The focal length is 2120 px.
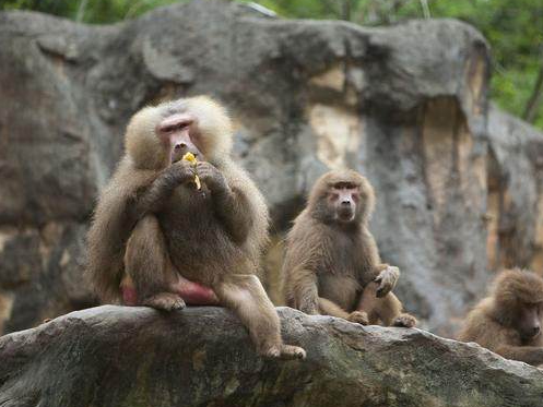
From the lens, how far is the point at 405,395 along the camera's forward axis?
11.9 m

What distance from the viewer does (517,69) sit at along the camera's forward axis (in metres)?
30.4

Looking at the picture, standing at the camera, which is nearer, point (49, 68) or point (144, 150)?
point (144, 150)

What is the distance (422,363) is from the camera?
1208 cm

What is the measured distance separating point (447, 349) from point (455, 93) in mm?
8627

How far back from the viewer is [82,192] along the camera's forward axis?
2010cm

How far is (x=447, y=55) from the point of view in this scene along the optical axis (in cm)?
2071

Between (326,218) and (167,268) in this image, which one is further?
(326,218)

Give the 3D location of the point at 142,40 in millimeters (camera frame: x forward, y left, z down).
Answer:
(20720, 1258, -1588)

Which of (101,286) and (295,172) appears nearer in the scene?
(101,286)

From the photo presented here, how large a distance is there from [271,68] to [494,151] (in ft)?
10.9

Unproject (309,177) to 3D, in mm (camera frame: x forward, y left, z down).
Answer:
(19796, -356, -244)

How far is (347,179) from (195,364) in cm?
482

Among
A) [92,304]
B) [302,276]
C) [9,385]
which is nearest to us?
[9,385]

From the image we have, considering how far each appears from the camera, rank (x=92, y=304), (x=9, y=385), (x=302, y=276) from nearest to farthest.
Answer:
(x=9, y=385) → (x=302, y=276) → (x=92, y=304)

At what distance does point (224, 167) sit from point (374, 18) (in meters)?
14.7

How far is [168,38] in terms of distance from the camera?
20594 millimetres

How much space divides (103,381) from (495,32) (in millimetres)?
19722

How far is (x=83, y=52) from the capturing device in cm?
2117

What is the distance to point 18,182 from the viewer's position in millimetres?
20037

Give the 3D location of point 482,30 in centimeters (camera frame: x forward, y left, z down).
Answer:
(2951, -293, -241)

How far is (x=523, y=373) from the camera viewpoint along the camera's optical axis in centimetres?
1226

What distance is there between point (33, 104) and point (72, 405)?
1012 centimetres
